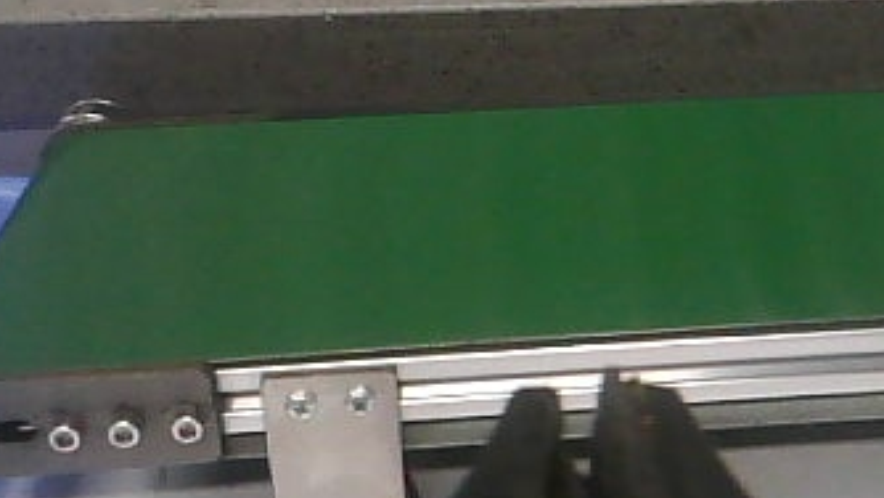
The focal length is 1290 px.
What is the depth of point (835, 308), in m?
0.347
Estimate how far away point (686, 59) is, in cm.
51.4
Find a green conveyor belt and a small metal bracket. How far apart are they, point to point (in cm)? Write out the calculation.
Green conveyor belt: pixel (430, 229), depth ≈ 38.8 cm
Small metal bracket: pixel (329, 425), depth ≈ 33.1 cm
Offset across the image ≈ 5.1 cm
Depth offset = 38.8 - 33.1 = 5.7 cm
Distance = √(offset across the image² + depth offset²) = √(5.1² + 5.7²) = 7.6 cm
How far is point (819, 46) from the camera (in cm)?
51.7
